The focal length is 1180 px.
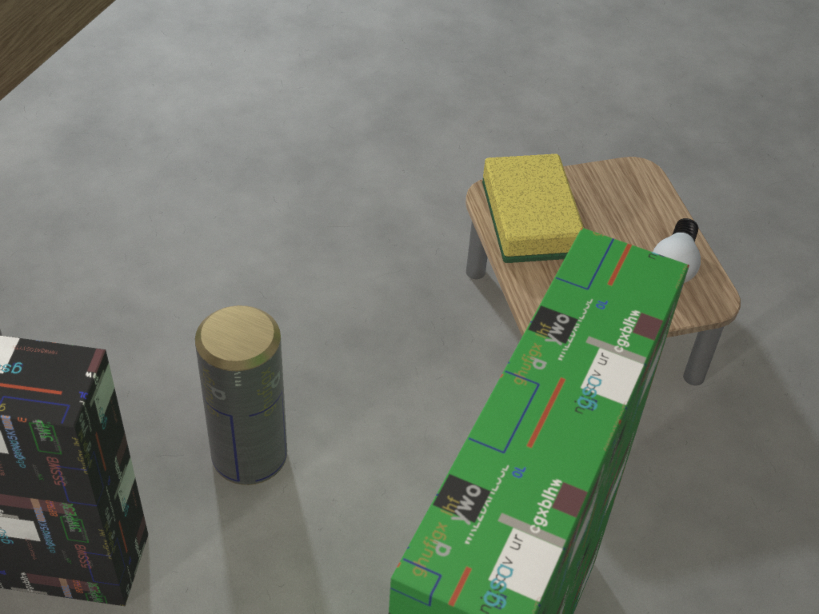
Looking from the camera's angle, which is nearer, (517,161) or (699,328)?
(699,328)

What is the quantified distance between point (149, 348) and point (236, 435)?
0.524ft

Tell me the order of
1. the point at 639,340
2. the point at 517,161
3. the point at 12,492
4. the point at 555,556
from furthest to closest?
the point at 517,161 → the point at 12,492 → the point at 639,340 → the point at 555,556

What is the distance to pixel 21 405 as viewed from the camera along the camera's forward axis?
61.2 centimetres

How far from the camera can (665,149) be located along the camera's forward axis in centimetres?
107.5

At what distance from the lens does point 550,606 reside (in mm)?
508

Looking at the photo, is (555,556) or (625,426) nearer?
(555,556)

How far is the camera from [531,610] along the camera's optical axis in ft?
1.458

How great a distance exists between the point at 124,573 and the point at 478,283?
14.52 inches

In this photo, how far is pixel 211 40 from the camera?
45.49 inches

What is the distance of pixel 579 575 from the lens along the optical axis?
25.55 inches

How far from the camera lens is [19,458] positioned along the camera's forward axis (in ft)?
2.084

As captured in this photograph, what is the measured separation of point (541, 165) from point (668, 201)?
104 mm

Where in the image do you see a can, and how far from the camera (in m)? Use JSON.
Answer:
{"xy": [243, 393], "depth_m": 0.734}

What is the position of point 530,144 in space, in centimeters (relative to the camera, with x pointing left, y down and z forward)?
(-11.0, -14.8, 107.2)

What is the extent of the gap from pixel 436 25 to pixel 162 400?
524 mm

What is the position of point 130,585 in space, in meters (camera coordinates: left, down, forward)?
(0.179, 0.179, 0.756)

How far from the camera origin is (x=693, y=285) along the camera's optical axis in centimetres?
84.1
